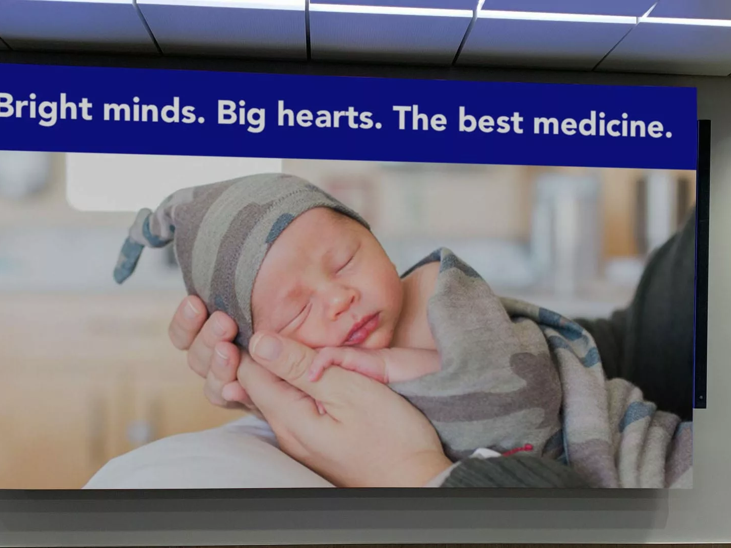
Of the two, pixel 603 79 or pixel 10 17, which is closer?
pixel 10 17

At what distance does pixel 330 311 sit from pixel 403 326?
26 centimetres

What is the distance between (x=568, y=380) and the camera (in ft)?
7.64

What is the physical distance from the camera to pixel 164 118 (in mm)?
2232

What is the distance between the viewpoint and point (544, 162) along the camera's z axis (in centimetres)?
238

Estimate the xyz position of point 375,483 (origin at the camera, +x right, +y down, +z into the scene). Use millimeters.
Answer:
(32, 698, 2268)

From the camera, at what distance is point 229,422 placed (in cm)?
225

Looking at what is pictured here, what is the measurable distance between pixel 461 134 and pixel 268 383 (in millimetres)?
1066

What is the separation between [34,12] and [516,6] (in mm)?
1495

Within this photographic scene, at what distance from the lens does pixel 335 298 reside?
2215 mm

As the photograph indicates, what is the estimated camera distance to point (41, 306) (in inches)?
86.3

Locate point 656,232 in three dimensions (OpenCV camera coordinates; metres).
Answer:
(1.00, -0.15, 2.42)

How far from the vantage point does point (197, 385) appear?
2.25 meters

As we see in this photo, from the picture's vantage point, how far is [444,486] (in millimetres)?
2269

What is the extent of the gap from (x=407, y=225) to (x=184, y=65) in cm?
99

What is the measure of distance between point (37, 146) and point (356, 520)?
1682 millimetres

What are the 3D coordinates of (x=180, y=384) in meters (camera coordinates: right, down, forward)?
(-0.62, 0.37, 2.24)

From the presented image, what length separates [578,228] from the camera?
240 cm

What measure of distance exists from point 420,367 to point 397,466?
34 cm
